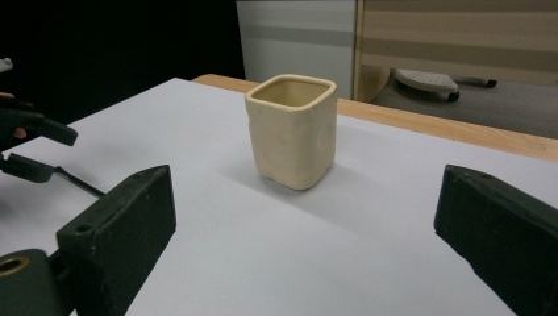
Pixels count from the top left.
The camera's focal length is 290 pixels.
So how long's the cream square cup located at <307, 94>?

It's about 0.133 m long.

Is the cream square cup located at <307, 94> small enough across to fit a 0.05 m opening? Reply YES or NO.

NO.

